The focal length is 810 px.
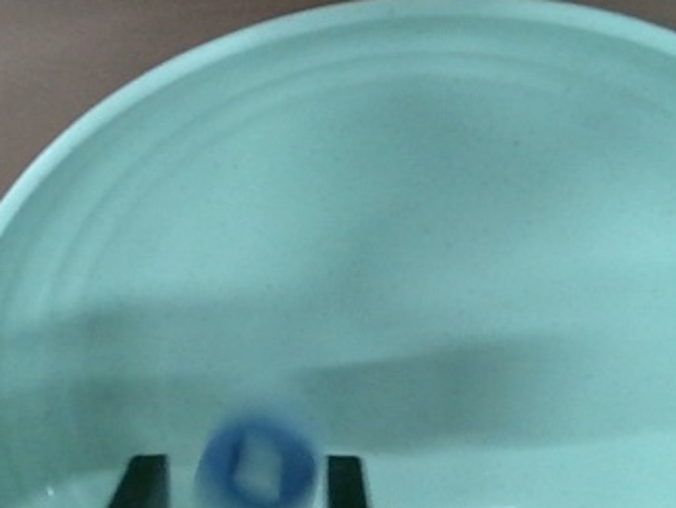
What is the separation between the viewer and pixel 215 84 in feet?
0.45

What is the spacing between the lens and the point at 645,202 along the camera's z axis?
6.18 inches

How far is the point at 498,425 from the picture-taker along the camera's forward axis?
184 millimetres

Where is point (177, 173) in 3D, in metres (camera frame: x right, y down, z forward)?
(-0.031, -0.016, 0.154)

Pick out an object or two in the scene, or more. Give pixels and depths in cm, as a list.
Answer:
- green plate (556, 207): 15.8 cm

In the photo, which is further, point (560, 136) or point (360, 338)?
point (360, 338)

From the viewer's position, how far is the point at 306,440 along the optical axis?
0.19m

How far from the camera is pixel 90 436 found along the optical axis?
0.18 meters

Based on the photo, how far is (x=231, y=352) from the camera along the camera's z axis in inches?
6.94

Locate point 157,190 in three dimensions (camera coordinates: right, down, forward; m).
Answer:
(-0.035, -0.012, 0.155)

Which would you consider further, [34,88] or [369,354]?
[369,354]

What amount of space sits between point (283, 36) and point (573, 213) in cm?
6.9

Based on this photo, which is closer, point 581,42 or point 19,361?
point 581,42

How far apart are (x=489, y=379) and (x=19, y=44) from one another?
119 millimetres

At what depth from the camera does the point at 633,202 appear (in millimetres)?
157

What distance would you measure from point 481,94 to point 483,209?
0.079 ft

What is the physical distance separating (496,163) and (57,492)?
0.404 ft

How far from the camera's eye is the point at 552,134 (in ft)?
0.49
